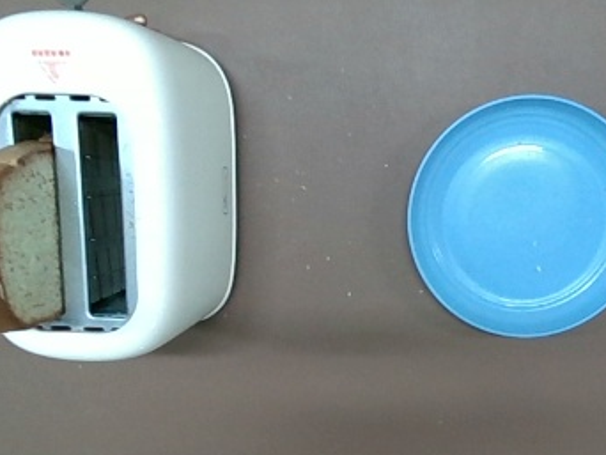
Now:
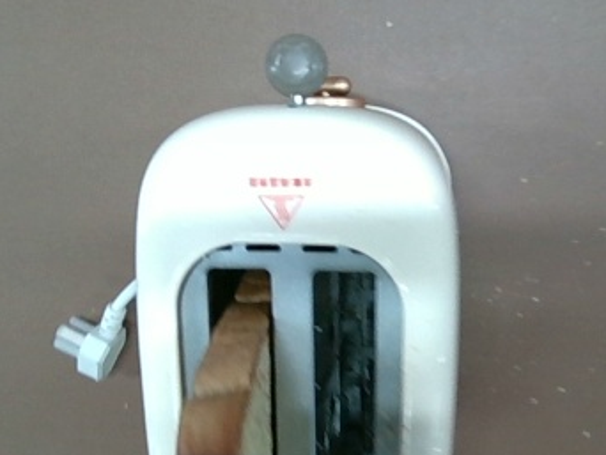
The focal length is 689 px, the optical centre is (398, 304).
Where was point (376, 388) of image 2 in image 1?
[122, 198]
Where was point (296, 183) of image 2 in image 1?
[61, 53]
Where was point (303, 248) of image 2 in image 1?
[70, 98]
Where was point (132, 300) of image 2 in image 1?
hidden
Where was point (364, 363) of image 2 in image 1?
[119, 185]
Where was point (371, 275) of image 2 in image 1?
[114, 117]
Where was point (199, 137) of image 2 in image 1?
[2, 25]
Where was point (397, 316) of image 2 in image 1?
[129, 144]
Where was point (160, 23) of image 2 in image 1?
out of view
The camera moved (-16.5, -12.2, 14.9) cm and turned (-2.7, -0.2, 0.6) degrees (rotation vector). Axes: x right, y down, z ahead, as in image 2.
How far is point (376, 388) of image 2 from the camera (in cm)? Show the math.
Same point in image 1: (122, 198)
Lens distortion: small
Without the rotation = (122, 198) rotated by (2.7, 0.2, -0.6) degrees = (121, 168)
Parallax in x = 121 - 376 = -255 px
Pixels from centre = 121 - 398 = -277 px
Depth = (focal length × move right - pixels from centre × move ahead) / parallax = (689 × (-16.5) - (-277) × 14.9) / (-255) = (-11368.5 - (-4127.3)) / (-255) = -7241.2 / (-255) = 28.4 cm
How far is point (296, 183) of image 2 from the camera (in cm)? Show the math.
Same point in image 1: (61, 53)
Lens distortion: small
Without the rotation = (61, 53) rotated by (2.7, 0.2, -0.6) degrees = (55, 20)
Parallax in x = 55 - 296 = -241 px
Pixels from centre = 55 - 398 = -343 px
Depth = (focal length × move right - pixels from centre × move ahead) / parallax = (689 × (-16.5) - (-343) × 14.9) / (-241) = (-11368.5 - (-5110.7)) / (-241) = -6257.8 / (-241) = 26.0 cm
